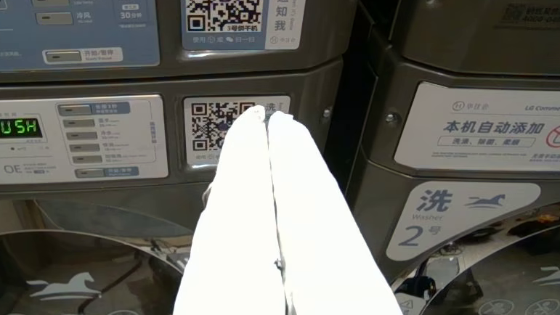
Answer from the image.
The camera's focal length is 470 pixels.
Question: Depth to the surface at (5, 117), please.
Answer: 40.1 centimetres.

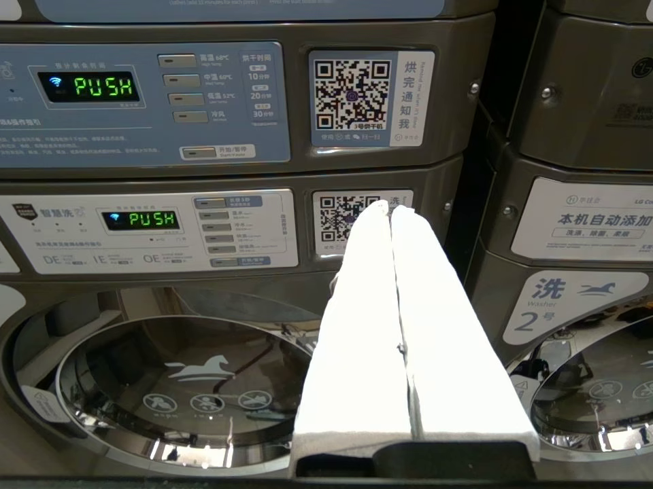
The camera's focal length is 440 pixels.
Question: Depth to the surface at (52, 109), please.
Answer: 36.4 centimetres.

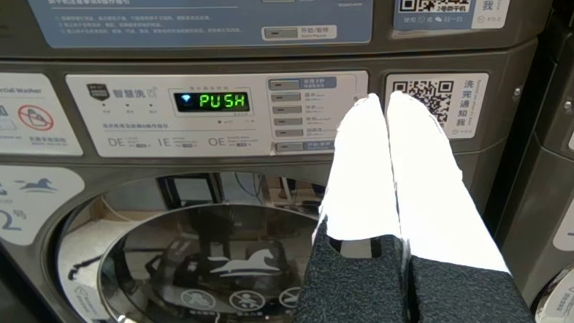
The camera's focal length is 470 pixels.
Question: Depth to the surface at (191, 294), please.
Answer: 74.6 centimetres.

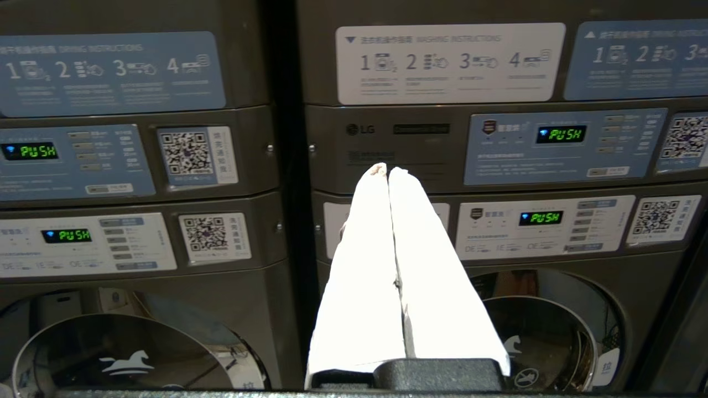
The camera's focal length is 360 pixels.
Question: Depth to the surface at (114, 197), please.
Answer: 52.5 centimetres.

